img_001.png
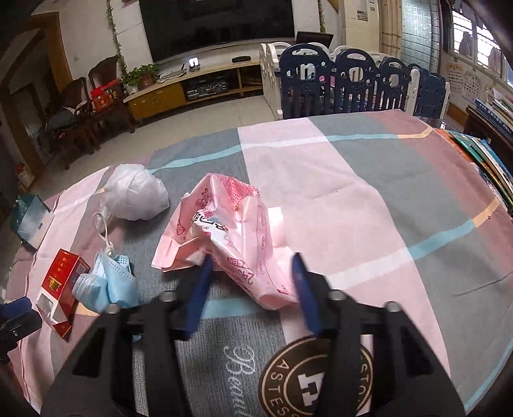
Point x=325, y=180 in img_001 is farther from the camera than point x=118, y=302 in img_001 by 10.4 centimetres.
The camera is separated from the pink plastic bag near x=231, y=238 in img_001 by 12.2 centimetres.
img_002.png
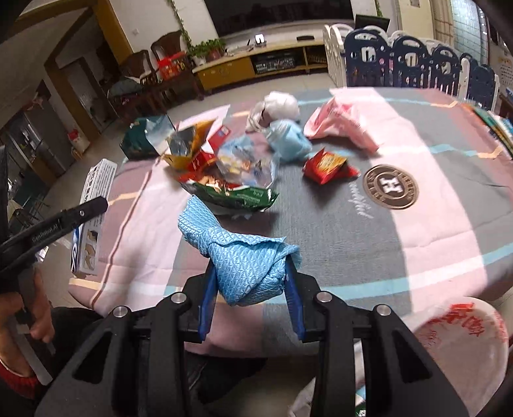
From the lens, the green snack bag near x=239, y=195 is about 23.8 centimetres away.
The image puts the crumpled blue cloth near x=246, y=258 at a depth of 10.6 centimetres.
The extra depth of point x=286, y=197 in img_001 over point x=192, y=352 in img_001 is 9.1 centimetres.
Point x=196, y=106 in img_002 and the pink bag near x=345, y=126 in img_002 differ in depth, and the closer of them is the pink bag near x=345, y=126 in img_002.
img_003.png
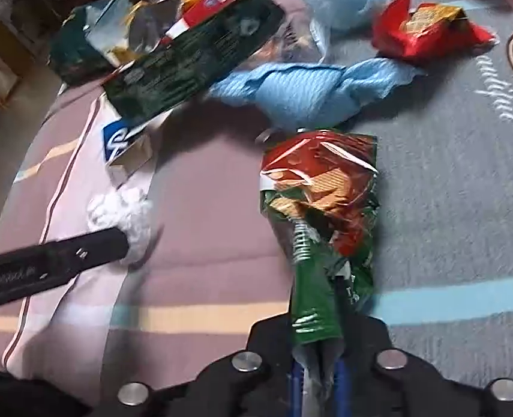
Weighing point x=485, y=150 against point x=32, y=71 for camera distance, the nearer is point x=485, y=150.
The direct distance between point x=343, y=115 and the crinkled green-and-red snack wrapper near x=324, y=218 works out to 7.6 centimetres.
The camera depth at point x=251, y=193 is 21.1 centimetres.
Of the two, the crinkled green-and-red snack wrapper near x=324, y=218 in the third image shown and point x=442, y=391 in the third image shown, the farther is the crinkled green-and-red snack wrapper near x=324, y=218 in the third image shown.
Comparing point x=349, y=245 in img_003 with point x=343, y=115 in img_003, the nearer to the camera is point x=349, y=245 in img_003.
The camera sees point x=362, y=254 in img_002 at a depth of 19.0 centimetres.
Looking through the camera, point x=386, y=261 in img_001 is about 13.8 centimetres away.
